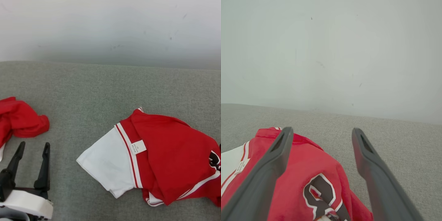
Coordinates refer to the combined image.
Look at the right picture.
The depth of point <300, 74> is 65.6 centimeters.
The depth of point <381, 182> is 6.9 centimeters.
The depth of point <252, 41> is 63.3 centimeters.
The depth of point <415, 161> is 25.9 centimeters.
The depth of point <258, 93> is 78.0 centimeters.
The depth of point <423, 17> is 45.5 centimeters.
